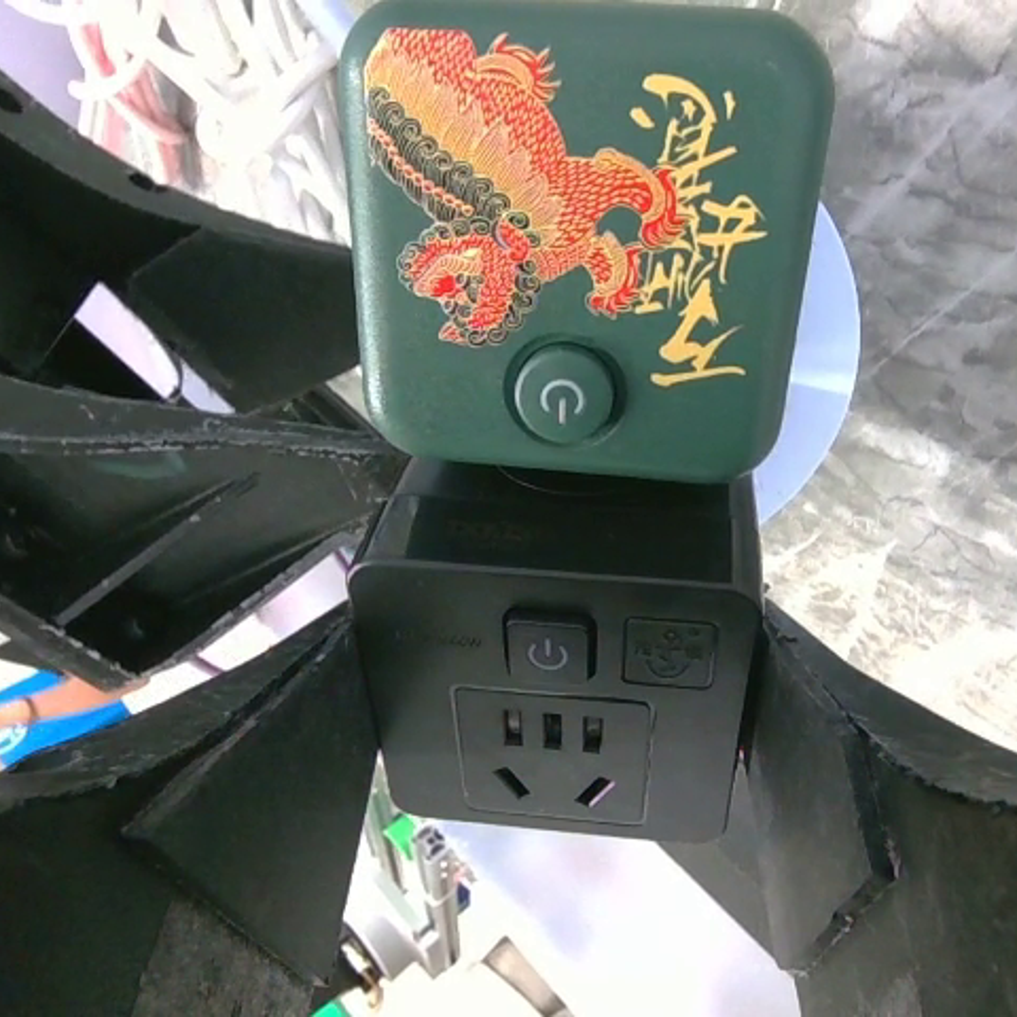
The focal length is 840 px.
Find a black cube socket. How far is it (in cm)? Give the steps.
Pixel: (558, 626)
Edges: (359, 639), (753, 662)
Apparent span = sqrt((753 - 359)^2 + (662 - 639)^2) = 395 px
True span: about 5.7 cm
Depth = focal length * true span / apparent span = 840 * 5.7 / 395 = 12.1 cm
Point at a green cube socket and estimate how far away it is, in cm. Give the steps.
Pixel: (585, 179)
Edges: (352, 221), (807, 252)
Apparent span = sqrt((807 - 352)^2 + (252 - 221)^2) = 456 px
True span: about 5.4 cm
Depth = focal length * true span / apparent span = 840 * 5.4 / 456 = 9.9 cm
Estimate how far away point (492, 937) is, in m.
1.045
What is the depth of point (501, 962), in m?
1.057
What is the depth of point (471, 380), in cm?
10.7
